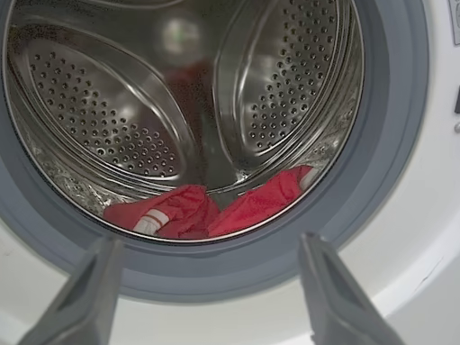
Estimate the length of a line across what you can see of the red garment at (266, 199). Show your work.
Actual size ~ 12.9 cm
Edge pixels: (208, 235), (305, 176)
Size in pixels = sqrt((305 - 208)**2 + (235 - 176)**2) = 114 px
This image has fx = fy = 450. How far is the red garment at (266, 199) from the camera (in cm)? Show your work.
Distance from the camera = focal length * actual size / size in pixels = 450 * 12.9 / 114 = 50.9 cm
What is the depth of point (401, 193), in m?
0.37
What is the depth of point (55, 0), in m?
0.61
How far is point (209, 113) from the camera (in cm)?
71.8
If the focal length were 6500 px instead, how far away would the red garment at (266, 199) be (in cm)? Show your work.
Distance from the camera = focal length * actual size / size in pixels = 6500 * 12.9 / 114 = 735.5 cm
